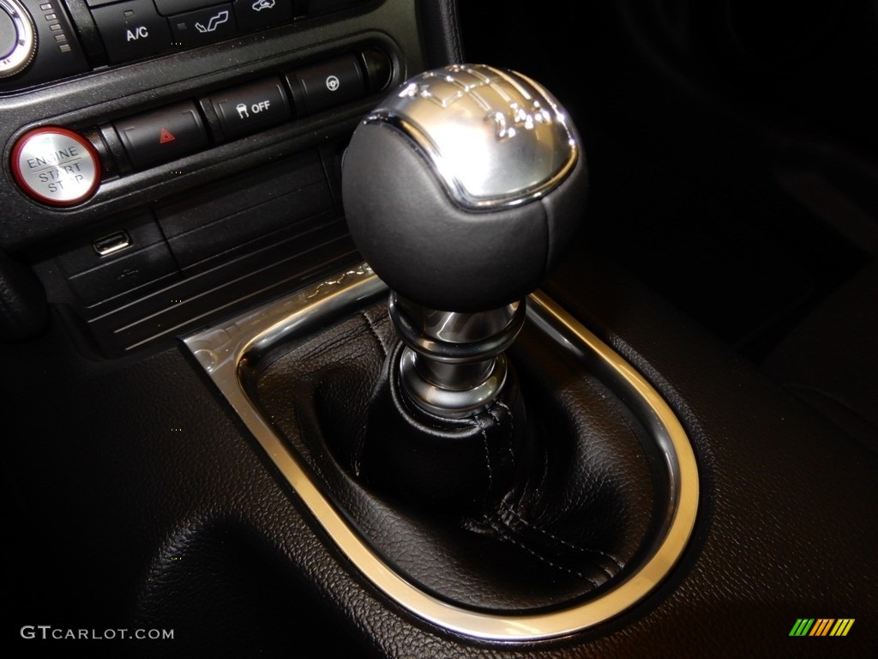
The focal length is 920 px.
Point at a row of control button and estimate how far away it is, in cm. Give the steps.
Position in the image: (188, 126)
Edge pixels: (16, 179), (388, 66)
Span in pixels = √((388 − 16)² + (179 − 66)²) = 389 px
Physical span ≈ 11.8 cm
Depth = focal length × physical span ÷ span in pixels = 920 × 11.8 ÷ 389 = 27.9 cm
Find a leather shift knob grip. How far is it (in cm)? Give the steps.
Position in the image: (464, 188)
Edge pixels: (397, 292), (531, 81)
Span in pixels = √((531 − 397)² + (292 − 81)²) = 250 px
Physical span ≈ 5.3 cm
Depth = focal length × physical span ÷ span in pixels = 920 × 5.3 ÷ 250 = 19.5 cm
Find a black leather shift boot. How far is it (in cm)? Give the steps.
Position in the image: (506, 473)
Edge pixels: (256, 389), (650, 540)
Span in pixels = √((650 − 256)² + (540 − 389)²) = 422 px
Physical span ≈ 12.4 cm
Depth = focal length × physical span ÷ span in pixels = 920 × 12.4 ÷ 422 = 27.0 cm
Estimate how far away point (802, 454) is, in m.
0.26
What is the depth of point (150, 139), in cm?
27.5
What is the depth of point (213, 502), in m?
0.25
